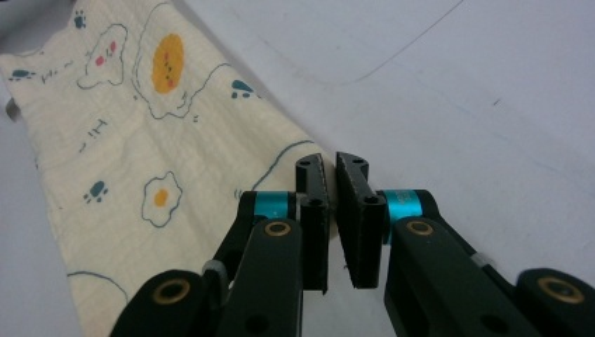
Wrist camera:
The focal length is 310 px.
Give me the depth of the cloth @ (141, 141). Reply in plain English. About 20.4 cm.
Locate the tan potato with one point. The camera can't see the tan potato from here.
